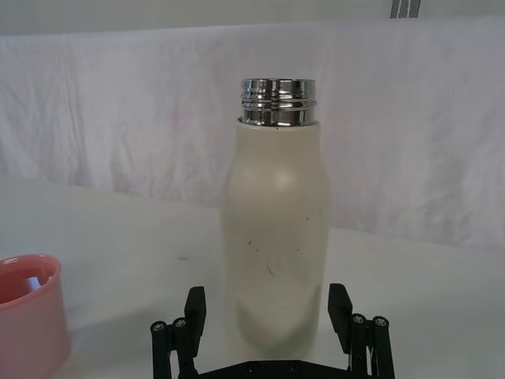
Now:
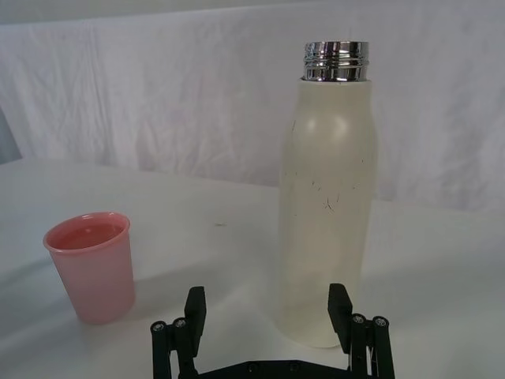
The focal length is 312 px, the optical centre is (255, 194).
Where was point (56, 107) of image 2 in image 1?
[28, 123]
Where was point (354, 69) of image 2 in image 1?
[298, 112]
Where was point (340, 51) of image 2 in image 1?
[280, 92]
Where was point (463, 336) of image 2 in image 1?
out of view
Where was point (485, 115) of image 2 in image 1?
[467, 145]
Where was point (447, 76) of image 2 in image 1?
[427, 104]
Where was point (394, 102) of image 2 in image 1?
[374, 128]
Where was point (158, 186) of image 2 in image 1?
[128, 211]
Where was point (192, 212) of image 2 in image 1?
[158, 242]
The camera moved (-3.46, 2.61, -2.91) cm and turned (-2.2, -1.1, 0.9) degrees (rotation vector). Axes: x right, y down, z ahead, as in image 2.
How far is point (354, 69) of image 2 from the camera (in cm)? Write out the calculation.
In image 1: (298, 112)
Lens distortion: small
With the camera's turn undone = (298, 112) rotated by (2.2, 1.1, -0.9) degrees = (303, 98)
Disparity in x = 303 - 354 = -51 px
Pixels from centre = 303 - 255 = 48 px
Depth = (focal length * move right - pixels from centre * move ahead) / disparity = (312 * (-3.46) - 48 * (-2.91)) / (-51) = (-1079.52 - (-139.68)) / (-51) = -939.84 / (-51) = 18.4 cm
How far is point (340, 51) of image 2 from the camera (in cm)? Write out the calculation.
In image 1: (280, 92)
Lens distortion: small
With the camera's turn undone = (280, 92) rotated by (2.2, 1.1, -0.9) degrees = (285, 78)
Disparity in x = 285 - 340 = -55 px
Pixels from centre = 285 - 255 = 30 px
Depth = (focal length * move right - pixels from centre * move ahead) / disparity = (312 * (-3.46) - 30 * (-2.91)) / (-55) = (-1079.52 - (-87.3)) / (-55) = -992.22 / (-55) = 18.0 cm
